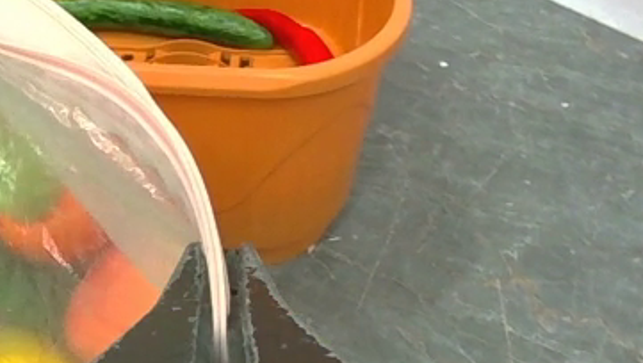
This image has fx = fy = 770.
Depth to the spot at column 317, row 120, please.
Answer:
It's 380 millimetres away.
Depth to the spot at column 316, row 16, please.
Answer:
It's 597 millimetres away.
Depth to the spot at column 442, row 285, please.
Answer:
It's 484 millimetres away.
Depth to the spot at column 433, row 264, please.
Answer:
It's 495 millimetres away.
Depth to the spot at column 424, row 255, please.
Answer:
It's 499 millimetres away.
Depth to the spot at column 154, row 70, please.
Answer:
It's 343 millimetres away.
